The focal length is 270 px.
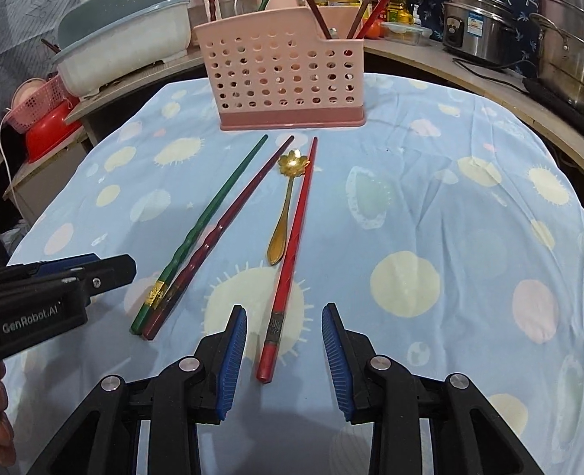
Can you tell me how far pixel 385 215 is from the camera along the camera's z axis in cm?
19.5

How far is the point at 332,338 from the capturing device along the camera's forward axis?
0.326 feet

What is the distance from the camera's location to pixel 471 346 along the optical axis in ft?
0.398

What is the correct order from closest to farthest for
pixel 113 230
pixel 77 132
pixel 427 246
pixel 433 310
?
pixel 433 310, pixel 427 246, pixel 113 230, pixel 77 132

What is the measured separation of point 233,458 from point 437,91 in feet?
1.658

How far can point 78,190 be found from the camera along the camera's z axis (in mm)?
283

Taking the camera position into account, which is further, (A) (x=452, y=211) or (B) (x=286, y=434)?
(A) (x=452, y=211)

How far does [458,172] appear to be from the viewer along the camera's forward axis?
219mm

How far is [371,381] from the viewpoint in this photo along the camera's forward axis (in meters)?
0.072

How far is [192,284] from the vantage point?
170mm

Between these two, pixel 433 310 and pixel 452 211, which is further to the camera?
pixel 452 211

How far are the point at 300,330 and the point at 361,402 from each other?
82mm

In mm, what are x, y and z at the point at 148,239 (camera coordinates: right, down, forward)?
(-122, 0, 205)

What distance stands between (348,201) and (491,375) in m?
0.164

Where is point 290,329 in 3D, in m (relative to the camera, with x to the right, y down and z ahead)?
(-0.001, 0.052, 0.145)

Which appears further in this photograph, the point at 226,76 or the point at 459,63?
the point at 459,63

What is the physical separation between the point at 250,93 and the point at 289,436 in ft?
1.079

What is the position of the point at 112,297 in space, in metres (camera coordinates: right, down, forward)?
(-0.135, 0.044, 0.165)

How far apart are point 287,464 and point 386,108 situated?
38.2 cm

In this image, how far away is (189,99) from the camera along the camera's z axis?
0.419 m

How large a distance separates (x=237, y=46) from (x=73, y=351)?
32.6 centimetres

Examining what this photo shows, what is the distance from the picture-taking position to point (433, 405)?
6.1cm

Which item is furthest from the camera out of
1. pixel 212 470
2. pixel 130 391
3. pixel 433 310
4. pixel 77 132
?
pixel 77 132
